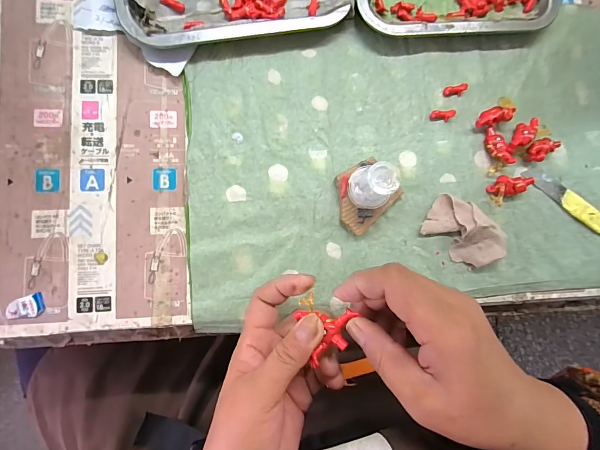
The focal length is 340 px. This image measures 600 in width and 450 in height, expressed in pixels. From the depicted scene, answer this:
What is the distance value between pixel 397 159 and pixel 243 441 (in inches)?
10.35

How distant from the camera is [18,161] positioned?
29.4 cm

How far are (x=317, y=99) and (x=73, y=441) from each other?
479 mm

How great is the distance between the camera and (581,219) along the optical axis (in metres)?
0.343

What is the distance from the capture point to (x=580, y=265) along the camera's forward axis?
0.338m

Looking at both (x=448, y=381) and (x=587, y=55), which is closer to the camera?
(x=448, y=381)

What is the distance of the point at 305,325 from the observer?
24.0 centimetres

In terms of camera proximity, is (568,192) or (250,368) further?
(568,192)

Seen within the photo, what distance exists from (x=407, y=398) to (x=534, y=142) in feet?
0.935

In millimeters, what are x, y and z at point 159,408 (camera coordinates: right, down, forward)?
(-166, 217, 408)

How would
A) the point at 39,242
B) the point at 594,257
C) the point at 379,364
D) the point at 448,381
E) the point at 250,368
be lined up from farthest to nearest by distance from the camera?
the point at 594,257
the point at 39,242
the point at 250,368
the point at 379,364
the point at 448,381

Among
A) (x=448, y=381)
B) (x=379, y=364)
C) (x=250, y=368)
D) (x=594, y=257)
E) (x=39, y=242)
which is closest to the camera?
(x=448, y=381)

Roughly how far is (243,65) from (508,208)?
0.291 m

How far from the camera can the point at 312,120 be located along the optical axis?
326 millimetres

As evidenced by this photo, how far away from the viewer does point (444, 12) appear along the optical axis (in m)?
0.353

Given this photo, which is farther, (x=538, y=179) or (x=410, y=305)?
(x=538, y=179)

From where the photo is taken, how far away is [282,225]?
313mm

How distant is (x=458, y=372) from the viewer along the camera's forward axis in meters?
0.190

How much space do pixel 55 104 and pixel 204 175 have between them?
14.2 cm

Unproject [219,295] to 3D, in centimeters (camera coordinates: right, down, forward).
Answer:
(-7.0, 6.1, 29.9)

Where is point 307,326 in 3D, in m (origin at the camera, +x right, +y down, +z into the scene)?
(0.005, 0.070, 0.239)

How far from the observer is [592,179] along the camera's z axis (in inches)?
13.75

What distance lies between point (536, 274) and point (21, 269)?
464 mm
